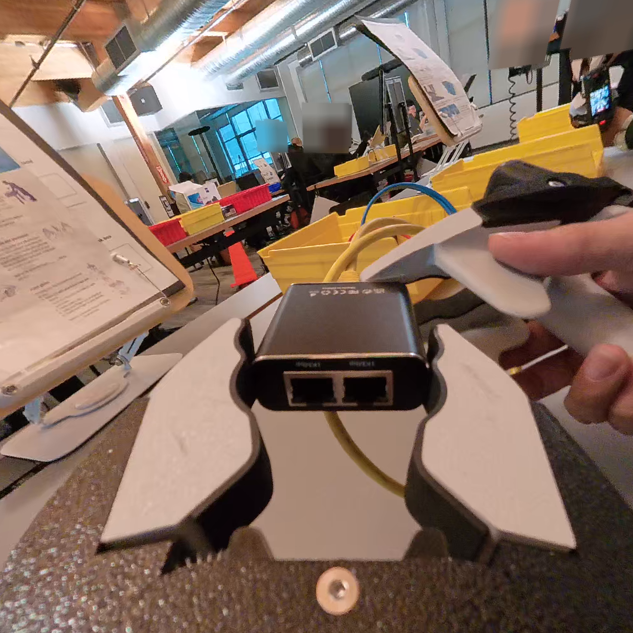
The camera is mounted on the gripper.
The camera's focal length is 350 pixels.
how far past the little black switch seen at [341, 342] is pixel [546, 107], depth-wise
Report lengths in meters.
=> 4.49 meters
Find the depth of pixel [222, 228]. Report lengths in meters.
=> 2.01 meters
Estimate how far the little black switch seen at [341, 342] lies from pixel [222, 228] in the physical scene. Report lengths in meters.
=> 2.04 meters
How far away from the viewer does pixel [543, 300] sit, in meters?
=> 0.13 meters
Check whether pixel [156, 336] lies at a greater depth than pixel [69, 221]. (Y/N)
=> Y
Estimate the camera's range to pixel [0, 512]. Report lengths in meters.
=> 0.36 meters
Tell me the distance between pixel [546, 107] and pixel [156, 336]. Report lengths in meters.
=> 5.43 meters
